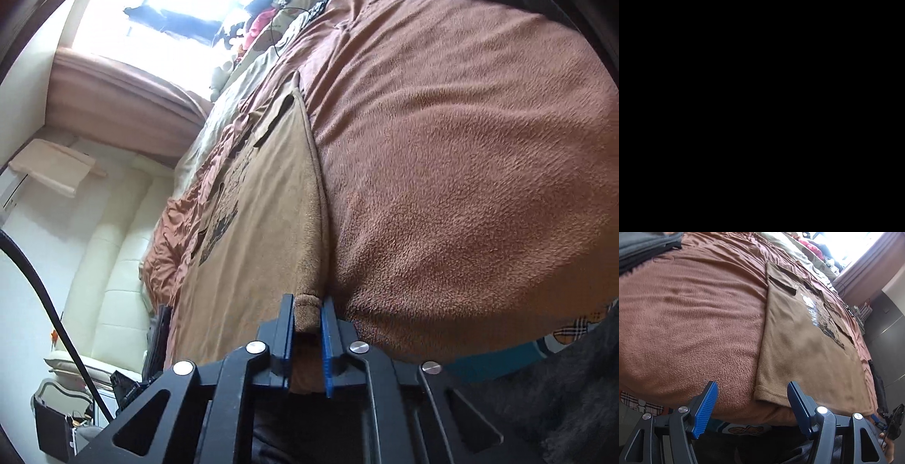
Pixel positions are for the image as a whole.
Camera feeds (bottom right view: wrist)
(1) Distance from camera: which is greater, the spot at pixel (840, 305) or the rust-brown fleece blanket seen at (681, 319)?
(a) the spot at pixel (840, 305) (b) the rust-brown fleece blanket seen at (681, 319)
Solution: a
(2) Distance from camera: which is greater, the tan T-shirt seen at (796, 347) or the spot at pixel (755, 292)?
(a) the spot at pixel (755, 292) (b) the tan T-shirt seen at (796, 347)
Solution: a
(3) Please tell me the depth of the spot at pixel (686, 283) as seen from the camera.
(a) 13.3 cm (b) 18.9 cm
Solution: b
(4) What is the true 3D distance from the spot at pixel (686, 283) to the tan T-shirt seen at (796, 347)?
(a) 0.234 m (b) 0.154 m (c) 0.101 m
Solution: a
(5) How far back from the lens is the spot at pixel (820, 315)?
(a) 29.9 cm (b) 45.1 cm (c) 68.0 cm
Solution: b
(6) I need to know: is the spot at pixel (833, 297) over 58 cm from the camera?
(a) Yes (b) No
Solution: a
